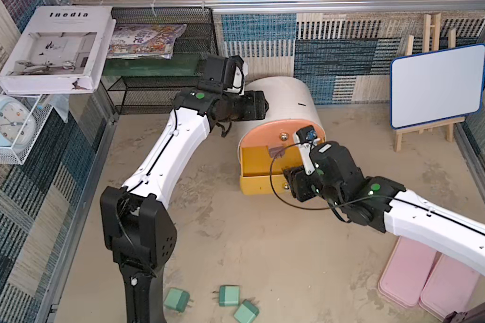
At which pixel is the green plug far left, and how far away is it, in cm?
(178, 300), 82.0 cm
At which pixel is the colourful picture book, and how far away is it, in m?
(147, 41), 0.856 m
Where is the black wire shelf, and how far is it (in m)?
(134, 85), 1.179 m
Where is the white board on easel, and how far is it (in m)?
(433, 87), 1.017 m
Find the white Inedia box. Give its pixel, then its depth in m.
(59, 49), 0.764 m
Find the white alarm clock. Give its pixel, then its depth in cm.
(1, 121), 65.7 cm
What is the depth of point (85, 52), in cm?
75.9
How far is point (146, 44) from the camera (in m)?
0.845
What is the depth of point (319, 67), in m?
1.158
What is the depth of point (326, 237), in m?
0.943
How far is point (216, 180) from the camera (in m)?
1.055
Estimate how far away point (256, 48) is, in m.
1.097
